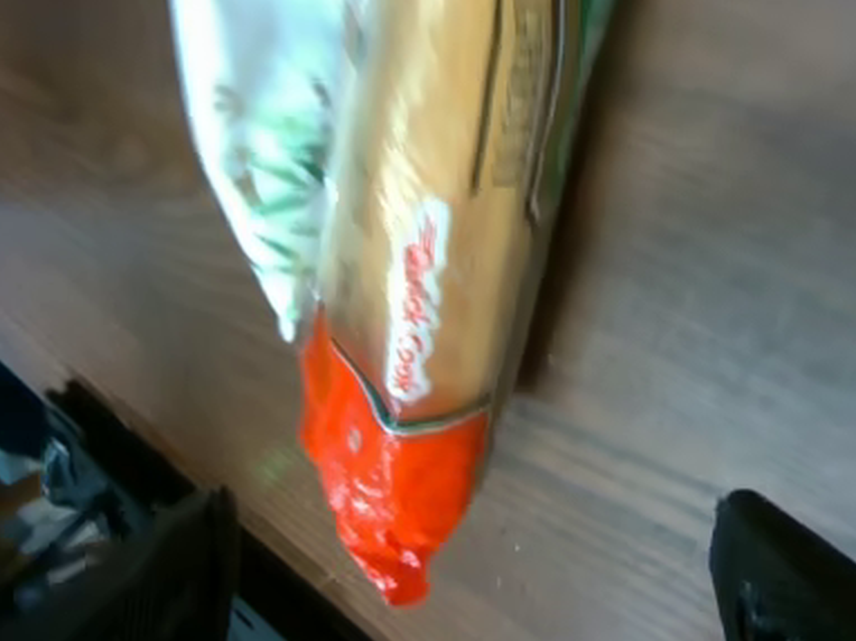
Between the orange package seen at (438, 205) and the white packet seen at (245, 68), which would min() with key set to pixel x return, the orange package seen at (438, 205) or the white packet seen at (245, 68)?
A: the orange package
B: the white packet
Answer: B
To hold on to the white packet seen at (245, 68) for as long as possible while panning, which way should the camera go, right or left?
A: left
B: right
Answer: A
